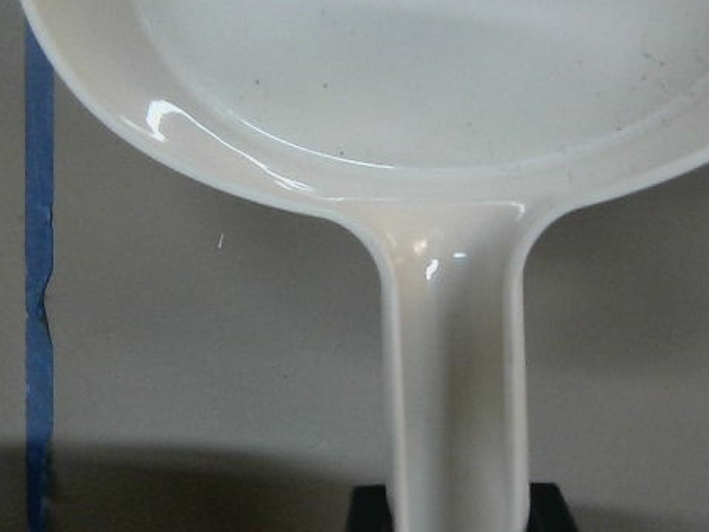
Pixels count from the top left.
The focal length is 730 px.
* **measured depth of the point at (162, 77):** 0.204 meters
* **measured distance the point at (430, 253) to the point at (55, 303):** 0.147 meters
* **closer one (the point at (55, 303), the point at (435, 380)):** The point at (435, 380)
